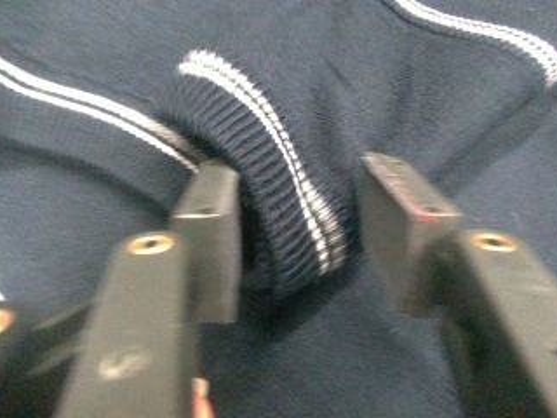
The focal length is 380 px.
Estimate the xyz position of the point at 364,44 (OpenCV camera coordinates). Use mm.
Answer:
(38, -72, 164)

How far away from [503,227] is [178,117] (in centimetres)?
14.1

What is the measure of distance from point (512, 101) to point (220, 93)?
0.415 feet

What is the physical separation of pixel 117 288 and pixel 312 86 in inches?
4.03

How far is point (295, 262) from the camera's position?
105 millimetres

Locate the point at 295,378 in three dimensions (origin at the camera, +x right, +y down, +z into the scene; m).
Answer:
(0.005, 0.055, 0.121)

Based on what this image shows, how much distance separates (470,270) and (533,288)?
1.0 cm

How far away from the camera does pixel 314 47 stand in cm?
15.4

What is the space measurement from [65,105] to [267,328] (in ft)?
0.307

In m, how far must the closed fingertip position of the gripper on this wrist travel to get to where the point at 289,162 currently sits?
0.009

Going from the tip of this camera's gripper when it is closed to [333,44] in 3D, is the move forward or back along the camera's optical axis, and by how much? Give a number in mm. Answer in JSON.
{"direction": "forward", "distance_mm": 52}

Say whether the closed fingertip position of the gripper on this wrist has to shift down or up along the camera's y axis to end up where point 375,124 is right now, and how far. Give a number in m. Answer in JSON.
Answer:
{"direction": "up", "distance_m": 0.029}

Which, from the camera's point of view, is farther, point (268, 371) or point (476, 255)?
point (268, 371)

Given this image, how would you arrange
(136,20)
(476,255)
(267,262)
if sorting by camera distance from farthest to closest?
(136,20) > (267,262) > (476,255)

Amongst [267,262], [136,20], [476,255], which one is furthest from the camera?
[136,20]

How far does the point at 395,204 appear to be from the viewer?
8.8cm

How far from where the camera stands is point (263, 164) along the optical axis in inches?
4.12

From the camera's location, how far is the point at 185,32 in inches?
5.64

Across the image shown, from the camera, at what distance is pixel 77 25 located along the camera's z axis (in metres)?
0.130

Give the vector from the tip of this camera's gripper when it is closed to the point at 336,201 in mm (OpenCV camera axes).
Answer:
(12, 2, 8)

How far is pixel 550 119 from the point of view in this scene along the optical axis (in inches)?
7.29

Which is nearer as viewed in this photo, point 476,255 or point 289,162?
point 476,255

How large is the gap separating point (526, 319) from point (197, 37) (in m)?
0.138

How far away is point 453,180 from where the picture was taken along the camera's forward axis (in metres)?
0.163

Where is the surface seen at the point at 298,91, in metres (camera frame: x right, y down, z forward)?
(0.007, -0.041, 0.132)

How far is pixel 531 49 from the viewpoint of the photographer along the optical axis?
0.158 meters
